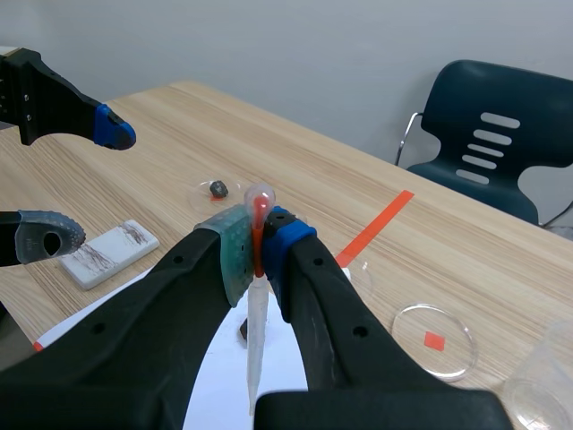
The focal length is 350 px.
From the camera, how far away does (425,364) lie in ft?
1.202

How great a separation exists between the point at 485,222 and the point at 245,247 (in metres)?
0.553

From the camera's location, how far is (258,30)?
1100 mm

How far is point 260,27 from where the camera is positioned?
3.580 feet

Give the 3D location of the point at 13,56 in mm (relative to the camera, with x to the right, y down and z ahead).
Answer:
(-179, -101, 223)

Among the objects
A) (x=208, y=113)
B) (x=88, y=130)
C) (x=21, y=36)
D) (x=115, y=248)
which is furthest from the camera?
(x=21, y=36)

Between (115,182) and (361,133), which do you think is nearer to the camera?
(115,182)

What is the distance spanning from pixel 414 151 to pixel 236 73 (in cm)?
69.1

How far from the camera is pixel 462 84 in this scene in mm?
1045

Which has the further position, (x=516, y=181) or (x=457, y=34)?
(x=516, y=181)

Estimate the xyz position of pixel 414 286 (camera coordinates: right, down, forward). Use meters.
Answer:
(0.157, 0.093, 0.447)

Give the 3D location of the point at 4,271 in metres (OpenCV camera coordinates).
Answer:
(-0.346, 0.070, 0.415)

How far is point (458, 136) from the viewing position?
113.1 centimetres

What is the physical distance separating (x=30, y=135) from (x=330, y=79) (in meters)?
1.052

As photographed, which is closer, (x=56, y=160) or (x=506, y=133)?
(x=56, y=160)

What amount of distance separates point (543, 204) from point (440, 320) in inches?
41.92

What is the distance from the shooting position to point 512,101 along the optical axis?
3.308 feet

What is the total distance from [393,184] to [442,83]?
625 millimetres

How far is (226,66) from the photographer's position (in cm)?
118.6

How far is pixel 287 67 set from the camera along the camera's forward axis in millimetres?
1164

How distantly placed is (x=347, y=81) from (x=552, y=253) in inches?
33.20

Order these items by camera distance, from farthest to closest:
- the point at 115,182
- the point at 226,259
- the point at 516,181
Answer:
1. the point at 516,181
2. the point at 115,182
3. the point at 226,259

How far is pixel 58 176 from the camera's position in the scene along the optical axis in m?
0.565
